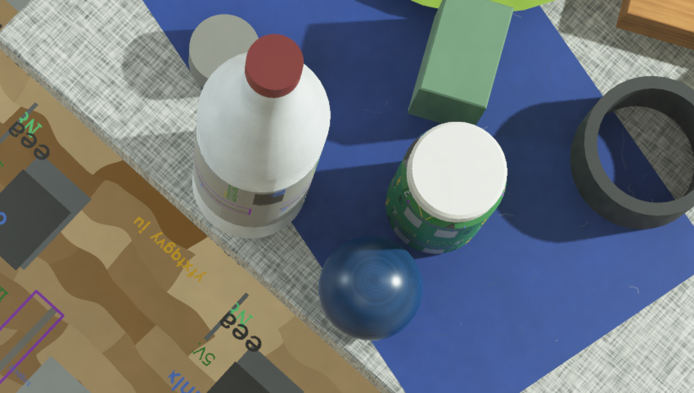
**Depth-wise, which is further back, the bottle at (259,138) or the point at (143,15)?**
point at (143,15)

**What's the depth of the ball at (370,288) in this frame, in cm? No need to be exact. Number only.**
131

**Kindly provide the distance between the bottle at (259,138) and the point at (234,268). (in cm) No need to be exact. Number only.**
83

